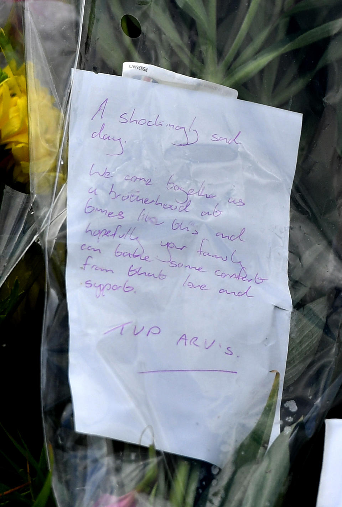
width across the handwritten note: 10.1 centimetres
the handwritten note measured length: 17.0 centimetres
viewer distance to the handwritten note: 32.6 centimetres
